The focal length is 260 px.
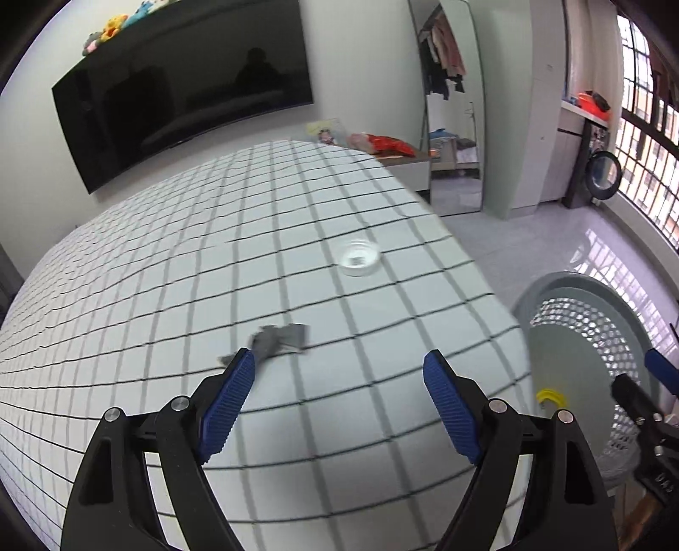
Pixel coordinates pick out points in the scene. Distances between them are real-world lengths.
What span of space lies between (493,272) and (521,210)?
0.671 meters

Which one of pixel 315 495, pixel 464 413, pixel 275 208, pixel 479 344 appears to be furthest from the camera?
pixel 275 208

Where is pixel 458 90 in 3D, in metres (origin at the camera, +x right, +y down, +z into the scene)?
(0.656, -1.070, 1.027)

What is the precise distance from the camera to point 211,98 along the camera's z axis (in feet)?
2.915

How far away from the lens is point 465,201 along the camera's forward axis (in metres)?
1.478

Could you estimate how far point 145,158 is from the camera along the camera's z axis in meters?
0.963

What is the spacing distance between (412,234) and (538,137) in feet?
5.025

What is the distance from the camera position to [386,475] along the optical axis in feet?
0.382

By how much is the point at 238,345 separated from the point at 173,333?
2.93 inches

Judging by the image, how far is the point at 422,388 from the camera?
15.1 cm

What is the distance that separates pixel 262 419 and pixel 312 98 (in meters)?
1.348

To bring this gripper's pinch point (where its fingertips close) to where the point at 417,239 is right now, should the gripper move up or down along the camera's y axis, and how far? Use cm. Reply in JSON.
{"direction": "up", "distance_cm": 7.9}

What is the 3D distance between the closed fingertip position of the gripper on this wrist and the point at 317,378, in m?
0.046

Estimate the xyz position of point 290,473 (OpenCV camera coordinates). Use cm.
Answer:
(-2.9, 11.2, 12.2)

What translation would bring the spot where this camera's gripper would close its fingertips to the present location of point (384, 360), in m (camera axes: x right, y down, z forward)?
(0.030, 0.017, 0.037)

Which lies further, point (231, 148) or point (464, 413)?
point (231, 148)

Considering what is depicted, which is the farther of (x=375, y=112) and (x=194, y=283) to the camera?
(x=375, y=112)

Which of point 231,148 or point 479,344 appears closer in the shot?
point 479,344

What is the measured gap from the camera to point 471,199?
4.851ft

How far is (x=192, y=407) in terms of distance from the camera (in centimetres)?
6.6

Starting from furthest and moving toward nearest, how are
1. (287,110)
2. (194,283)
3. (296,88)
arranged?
(287,110)
(296,88)
(194,283)

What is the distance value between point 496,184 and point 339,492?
178.0 centimetres

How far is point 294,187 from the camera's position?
1.151ft

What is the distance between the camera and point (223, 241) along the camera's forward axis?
0.925 ft

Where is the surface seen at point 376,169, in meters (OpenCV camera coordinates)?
(0.055, -0.174, 0.366)

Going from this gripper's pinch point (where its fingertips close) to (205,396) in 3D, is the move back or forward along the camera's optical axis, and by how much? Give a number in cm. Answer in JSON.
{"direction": "back", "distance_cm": 5.7}

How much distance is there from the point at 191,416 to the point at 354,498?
0.106m
